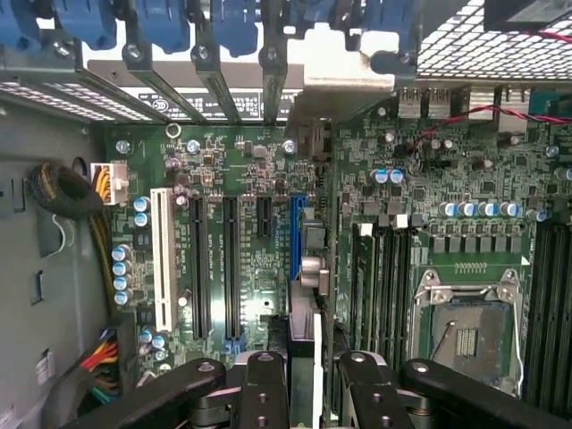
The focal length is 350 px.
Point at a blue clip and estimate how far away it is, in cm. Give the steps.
Location: (223, 22)
Opposite edges: (213, 29), (257, 29)
Size in the image = 257 - 213 = 44 px
Real size: about 1.2 cm
Distance = focal length * real size / size in the image = 350 * 1.2 / 44 = 9.5 cm
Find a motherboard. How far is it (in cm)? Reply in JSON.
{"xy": [241, 161], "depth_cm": 21.6}
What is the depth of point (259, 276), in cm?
22.4
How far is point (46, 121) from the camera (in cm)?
16.4
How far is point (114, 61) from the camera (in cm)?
10.8
